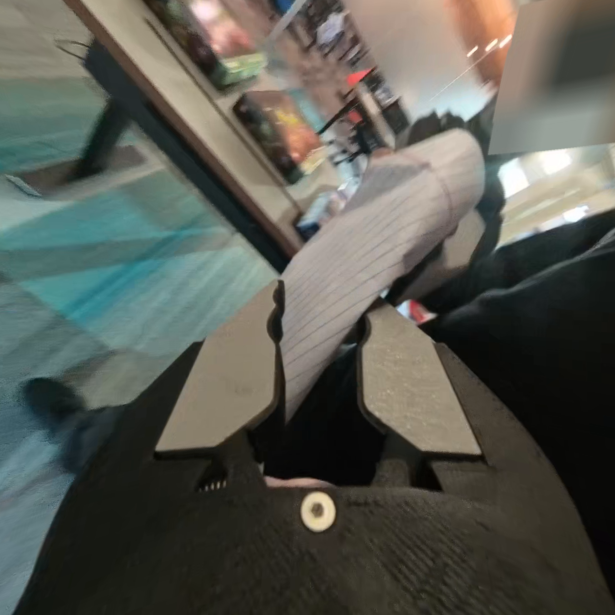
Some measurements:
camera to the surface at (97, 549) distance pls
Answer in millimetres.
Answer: about 50mm
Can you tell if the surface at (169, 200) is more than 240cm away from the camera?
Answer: no
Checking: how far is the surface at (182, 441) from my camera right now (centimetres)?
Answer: about 6.6cm
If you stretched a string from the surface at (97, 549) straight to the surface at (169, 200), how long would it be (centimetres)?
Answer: about 161.2cm
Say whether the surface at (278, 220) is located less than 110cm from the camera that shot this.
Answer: yes
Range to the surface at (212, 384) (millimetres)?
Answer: about 80mm
